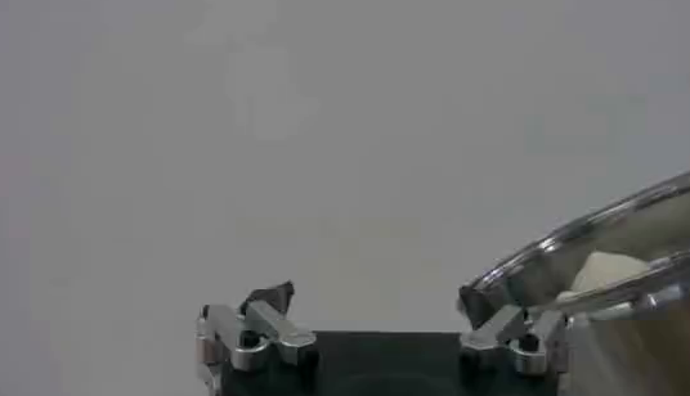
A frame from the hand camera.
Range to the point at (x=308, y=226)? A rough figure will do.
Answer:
26 in.
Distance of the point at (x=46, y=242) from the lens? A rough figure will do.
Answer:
26 in.
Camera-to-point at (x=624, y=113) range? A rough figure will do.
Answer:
26 in.
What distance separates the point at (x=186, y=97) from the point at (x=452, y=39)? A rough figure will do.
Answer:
17 in.
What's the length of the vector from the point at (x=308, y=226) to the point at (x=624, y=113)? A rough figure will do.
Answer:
21 in.
